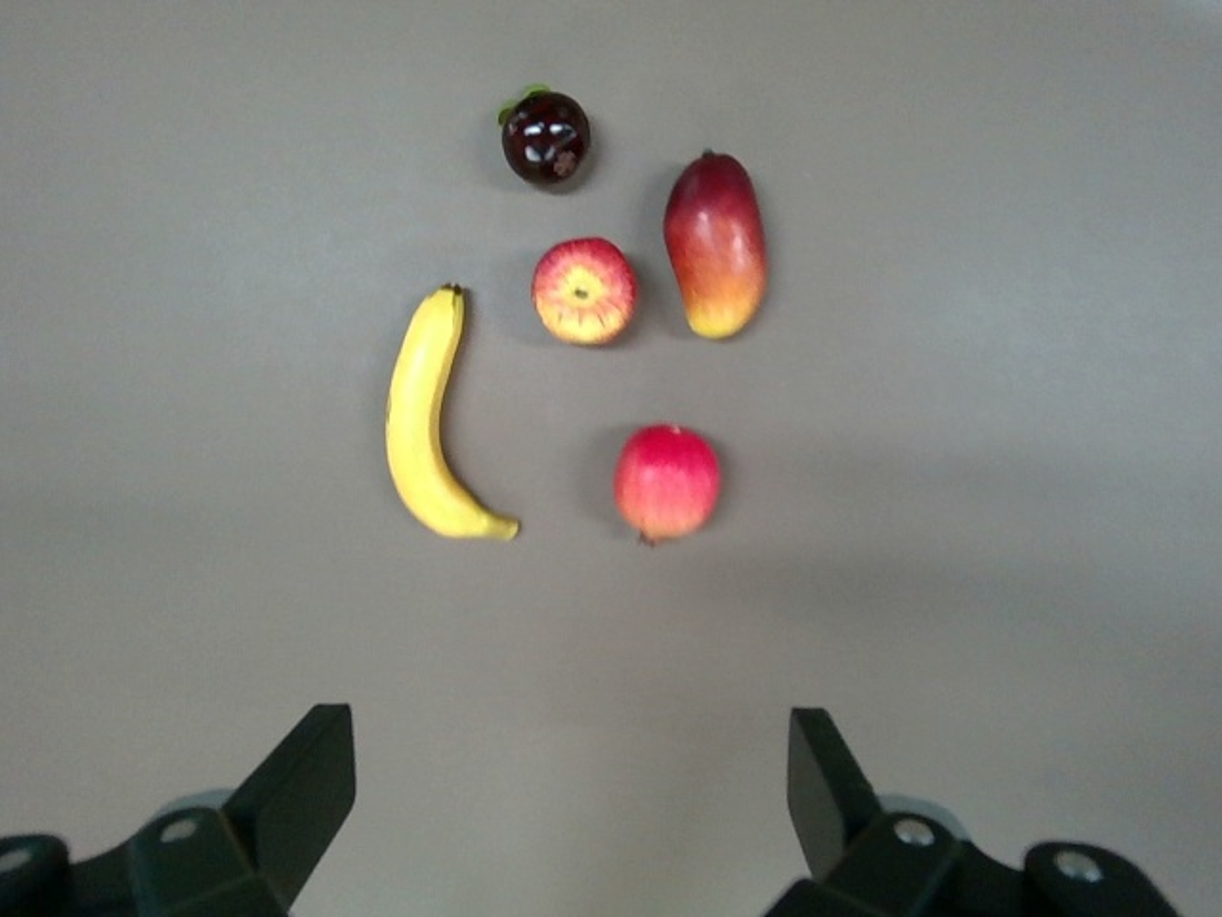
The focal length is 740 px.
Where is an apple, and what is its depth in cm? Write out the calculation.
Location: (583, 287)
Opposite edges: (585, 237), (585, 344)
Span in pixels = 344 - 237 = 107 px
Real span: about 7.0 cm
Distance from the camera = focal length * real span / span in pixels = 740 * 7.0 / 107 = 48.4 cm
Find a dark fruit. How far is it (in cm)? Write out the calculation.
Location: (545, 128)
Opposite edges: (518, 102), (574, 172)
Span in pixels = sqrt((574 - 518)^2 + (172 - 102)^2) = 90 px
Real span: about 5.6 cm
Distance from the camera = focal length * real span / span in pixels = 740 * 5.6 / 90 = 46.0 cm
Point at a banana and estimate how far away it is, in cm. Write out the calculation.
Location: (440, 501)
Opposite edges: (412, 320), (464, 538)
Span in pixels = sqrt((464 - 412)^2 + (538 - 320)^2) = 224 px
Real span: about 16.3 cm
Distance from the camera = focal length * real span / span in pixels = 740 * 16.3 / 224 = 53.8 cm
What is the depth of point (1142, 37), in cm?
51.0
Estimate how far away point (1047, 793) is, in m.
0.599
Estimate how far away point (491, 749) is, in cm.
60.9
